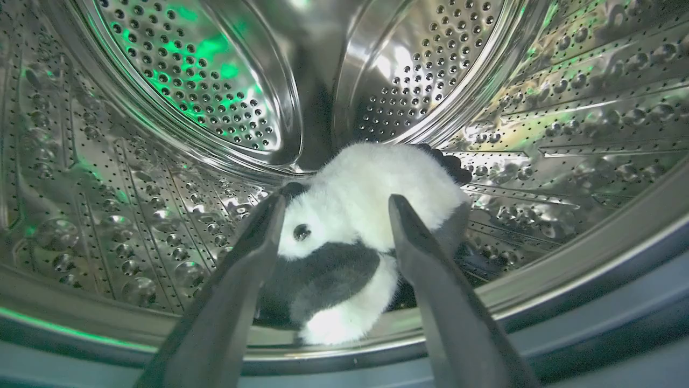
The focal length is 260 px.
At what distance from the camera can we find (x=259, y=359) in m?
0.145

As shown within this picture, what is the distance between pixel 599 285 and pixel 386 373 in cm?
11.4

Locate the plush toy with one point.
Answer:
[354,215]

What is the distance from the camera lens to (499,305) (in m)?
0.139

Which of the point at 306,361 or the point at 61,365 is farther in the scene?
the point at 306,361

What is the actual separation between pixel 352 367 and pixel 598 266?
0.444 feet

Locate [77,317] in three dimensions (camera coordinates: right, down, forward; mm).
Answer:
(-118, 57, 111)

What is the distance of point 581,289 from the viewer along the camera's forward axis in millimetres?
119

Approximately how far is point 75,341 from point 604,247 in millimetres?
244

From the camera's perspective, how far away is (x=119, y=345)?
117mm

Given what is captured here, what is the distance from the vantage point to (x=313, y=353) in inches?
5.92

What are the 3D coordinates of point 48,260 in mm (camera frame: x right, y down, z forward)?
(-137, 33, 116)

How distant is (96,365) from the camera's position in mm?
108

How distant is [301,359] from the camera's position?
0.149m

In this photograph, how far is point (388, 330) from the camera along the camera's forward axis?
0.143 m

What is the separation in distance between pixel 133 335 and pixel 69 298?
3.3 cm

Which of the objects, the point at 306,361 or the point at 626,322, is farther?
the point at 306,361
